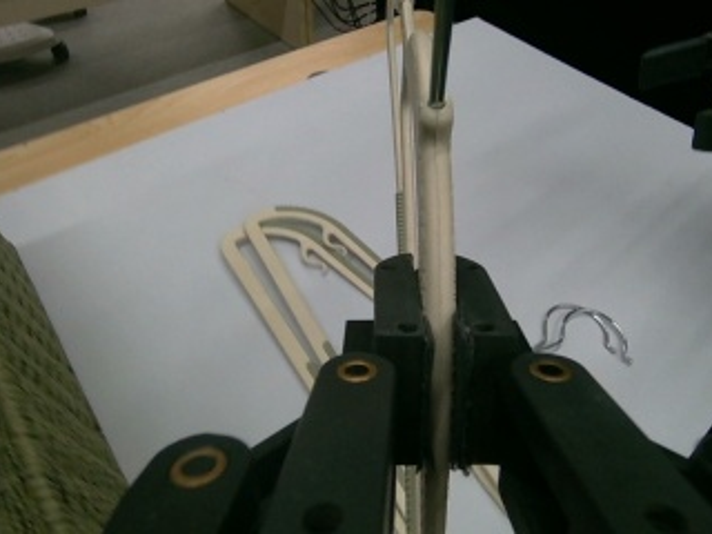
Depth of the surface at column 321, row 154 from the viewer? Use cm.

Its depth is about 46.8 cm.

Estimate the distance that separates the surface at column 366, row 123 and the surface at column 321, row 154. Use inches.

They're about 2.7 in apart.

